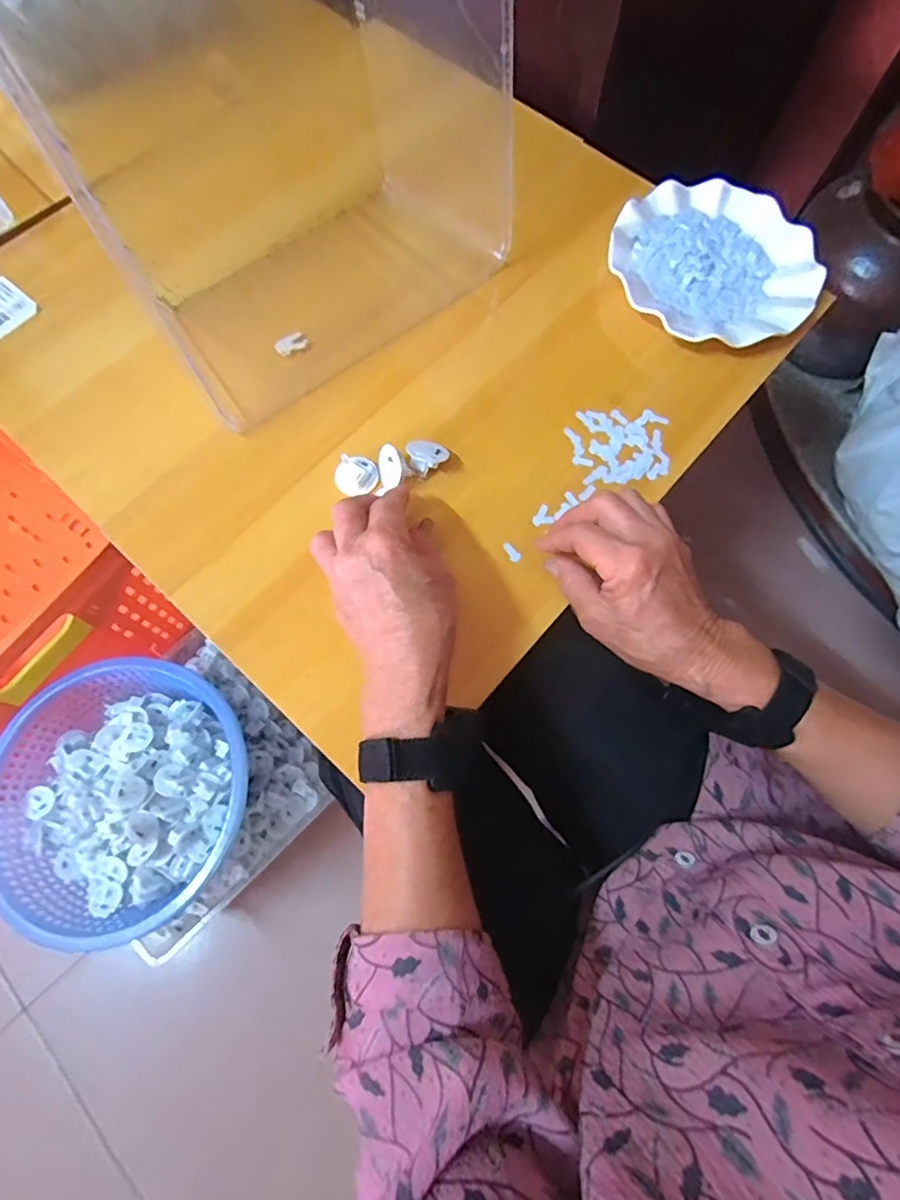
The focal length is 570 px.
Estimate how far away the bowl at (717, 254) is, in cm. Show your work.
Edges: (608, 266), (824, 267)
Real size ≈ 19.8 cm
Size in the image = √((824 − 608)² + (267 − 266)²) = 216 px
Depth = focal length × real size / size in the image = 570 × 19.8 / 216 = 52.2 cm
